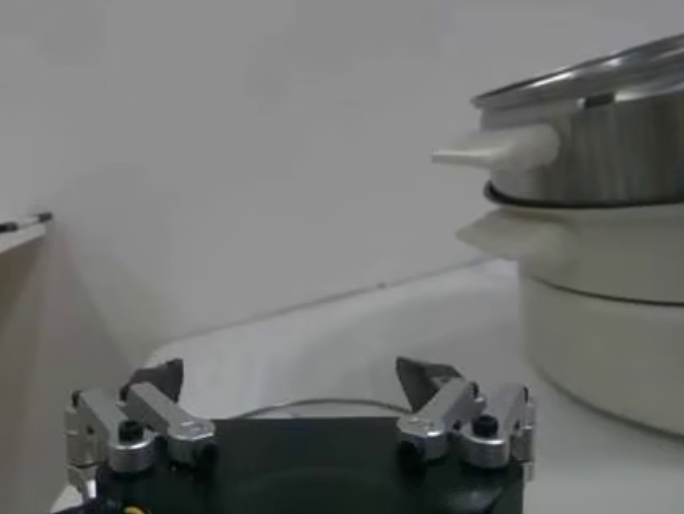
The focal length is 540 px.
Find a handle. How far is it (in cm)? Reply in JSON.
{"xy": [515, 148], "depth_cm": 31.4}
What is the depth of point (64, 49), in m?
0.700
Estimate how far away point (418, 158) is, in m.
0.687
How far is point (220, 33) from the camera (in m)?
0.677
